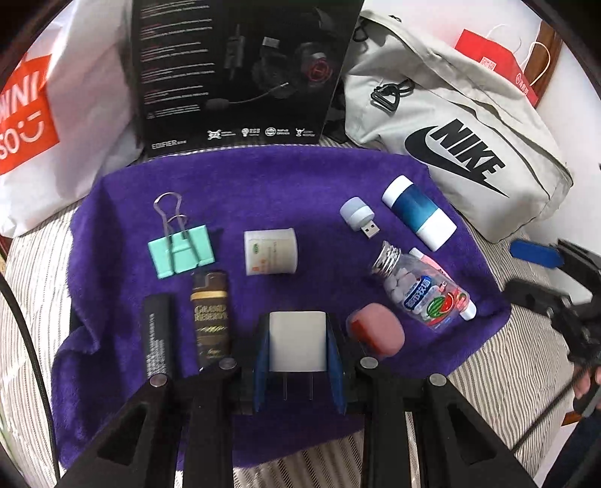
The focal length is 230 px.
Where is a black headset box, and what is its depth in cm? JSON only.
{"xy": [240, 68], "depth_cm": 15.4}
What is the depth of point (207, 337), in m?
0.119
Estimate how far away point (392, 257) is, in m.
0.147
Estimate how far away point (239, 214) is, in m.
0.177
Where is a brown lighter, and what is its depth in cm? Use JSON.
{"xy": [210, 319], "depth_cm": 12.5}
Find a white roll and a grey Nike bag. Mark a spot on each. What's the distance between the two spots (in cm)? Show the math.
White roll: at (271, 252), depth ≈ 13.7 cm
Grey Nike bag: at (458, 150), depth ≈ 18.9 cm
Difference across the image ≈ 22.8 cm
Depth difference = 18.9 - 13.7 = 5.2 cm
Total distance = √(difference across the image² + depth difference²) = √(22.8² + 5.2²) = 23.4 cm
